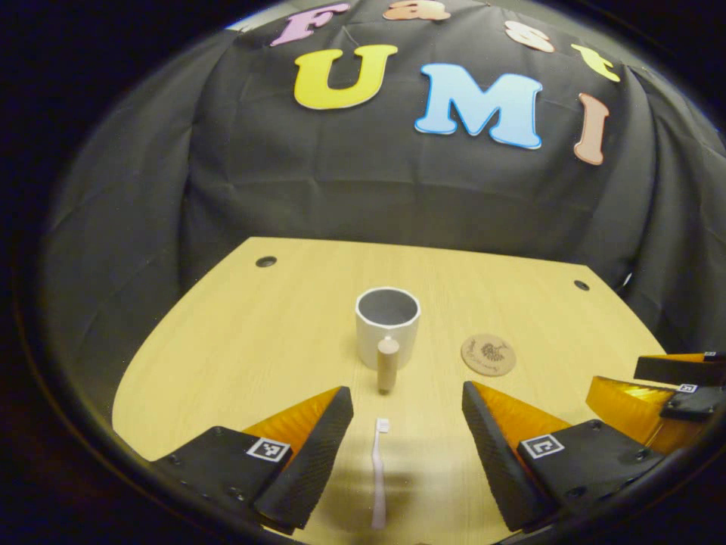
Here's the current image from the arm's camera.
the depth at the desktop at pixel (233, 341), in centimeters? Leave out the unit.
37.9
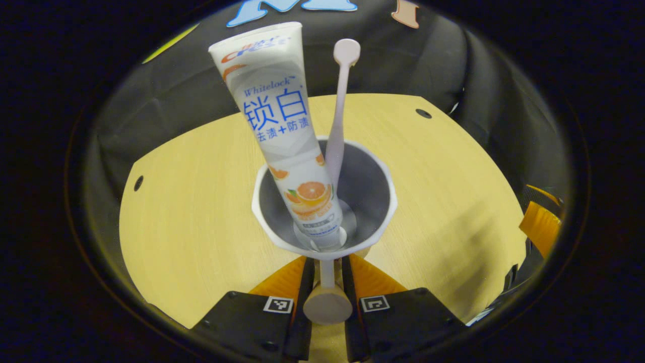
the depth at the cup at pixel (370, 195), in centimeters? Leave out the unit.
12.5
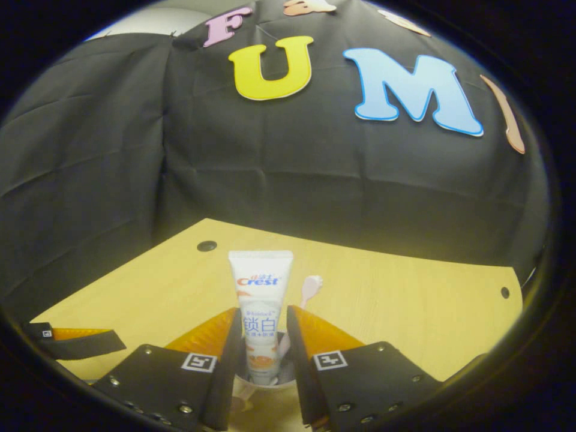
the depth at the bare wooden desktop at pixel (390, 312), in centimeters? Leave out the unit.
24.7
